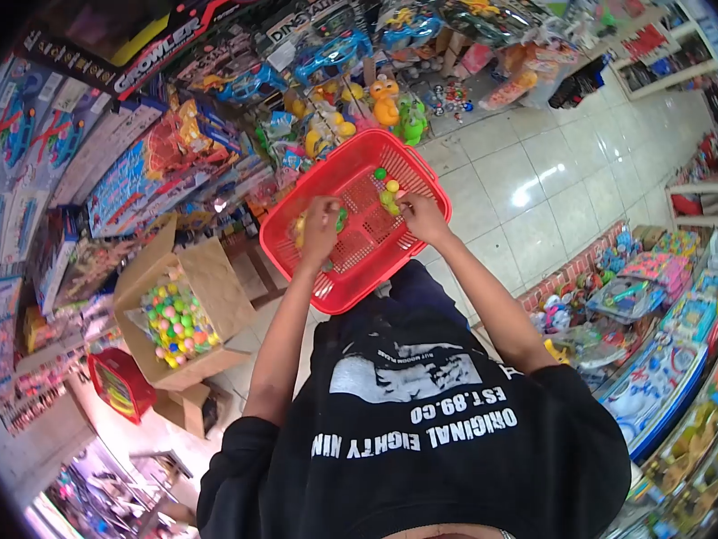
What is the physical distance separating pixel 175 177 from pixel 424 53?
1269 millimetres

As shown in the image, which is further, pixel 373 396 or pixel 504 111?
pixel 504 111

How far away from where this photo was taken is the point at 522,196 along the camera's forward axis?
4.605 ft

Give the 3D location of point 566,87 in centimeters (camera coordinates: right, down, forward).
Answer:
(107.5, -97.1, 90.6)

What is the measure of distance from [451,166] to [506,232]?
49.7 cm

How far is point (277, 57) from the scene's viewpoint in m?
0.36

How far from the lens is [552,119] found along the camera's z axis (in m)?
1.31

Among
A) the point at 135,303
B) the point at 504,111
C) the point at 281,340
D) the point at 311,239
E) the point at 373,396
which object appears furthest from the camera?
the point at 504,111

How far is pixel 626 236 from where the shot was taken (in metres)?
1.26

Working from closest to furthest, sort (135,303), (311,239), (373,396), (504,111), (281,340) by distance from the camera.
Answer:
(373,396)
(281,340)
(311,239)
(135,303)
(504,111)

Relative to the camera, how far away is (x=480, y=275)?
45.5 centimetres

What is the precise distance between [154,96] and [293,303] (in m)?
0.51

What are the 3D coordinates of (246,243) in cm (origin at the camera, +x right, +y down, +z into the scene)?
(-56.7, -13.1, 130.2)

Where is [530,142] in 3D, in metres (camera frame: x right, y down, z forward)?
(1.066, -0.809, 1.362)

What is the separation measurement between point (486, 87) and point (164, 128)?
164.3 centimetres

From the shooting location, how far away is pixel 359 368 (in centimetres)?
31.0

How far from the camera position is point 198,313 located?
75.0 cm

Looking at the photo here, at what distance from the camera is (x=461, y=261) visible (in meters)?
0.48

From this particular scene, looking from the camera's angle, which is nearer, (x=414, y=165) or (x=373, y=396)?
(x=373, y=396)

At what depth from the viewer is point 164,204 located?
57.5 cm

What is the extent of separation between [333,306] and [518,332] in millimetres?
404

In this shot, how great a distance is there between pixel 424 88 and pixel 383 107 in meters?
0.70
